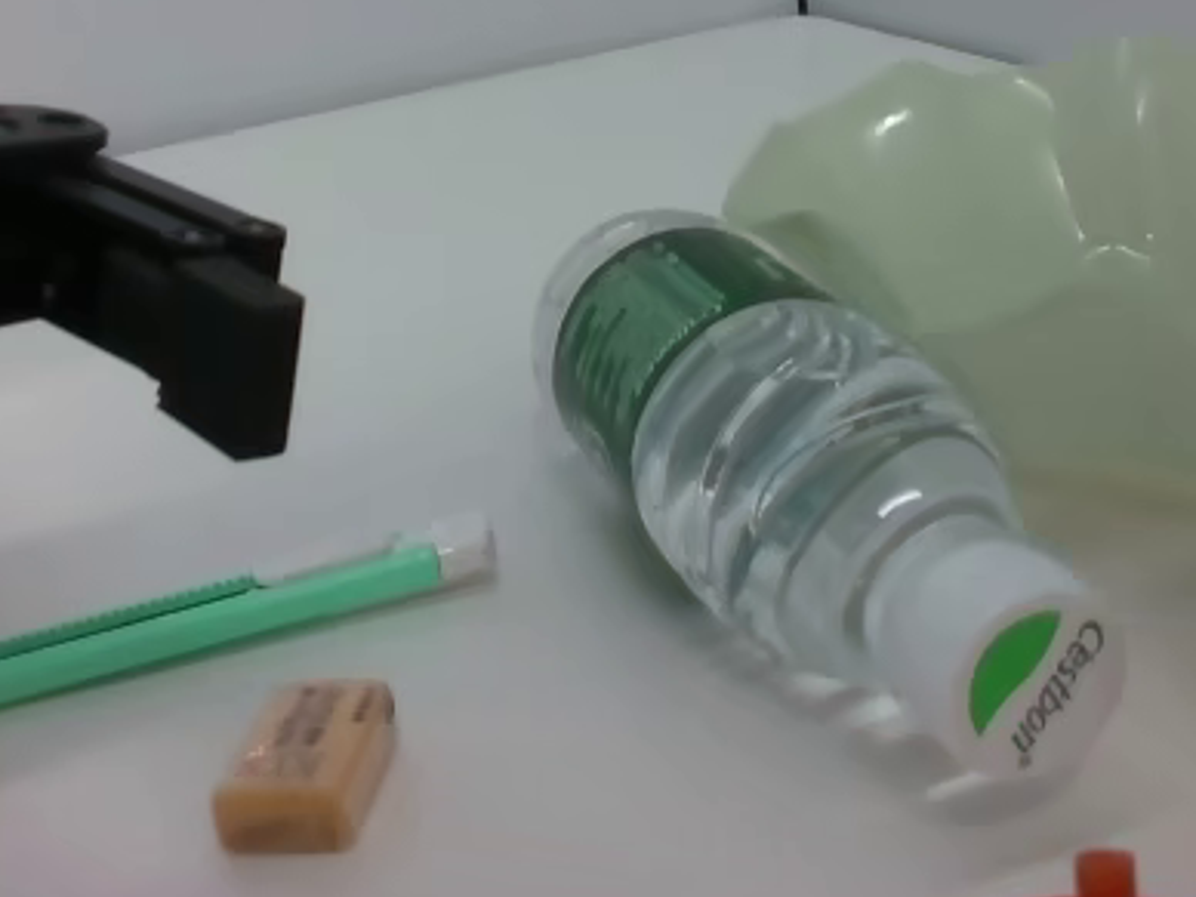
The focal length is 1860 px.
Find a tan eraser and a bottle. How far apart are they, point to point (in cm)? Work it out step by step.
Tan eraser: pixel (303, 784), depth ~ 30.5 cm
Bottle: pixel (818, 479), depth ~ 31.3 cm
Difference across the image ~ 9.7 cm
Depth difference = 31.3 - 30.5 = 0.8 cm
Straight-line distance = sqrt(difference across the image**2 + depth difference**2) = sqrt(9.7**2 + 0.8**2) = 9.7 cm
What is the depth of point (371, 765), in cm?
31.8
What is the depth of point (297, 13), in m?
0.801
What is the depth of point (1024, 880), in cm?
28.4
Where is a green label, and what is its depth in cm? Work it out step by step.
Location: (645, 306)
Opposite edges: (564, 419), (755, 243)
Span in the image = sqrt((755 - 564)**2 + (419 - 243)**2) = 260 px
Real span ~ 5.3 cm
Distance from the camera = focal length * real span / span in the image = 1860 * 5.3 / 260 = 37.9 cm
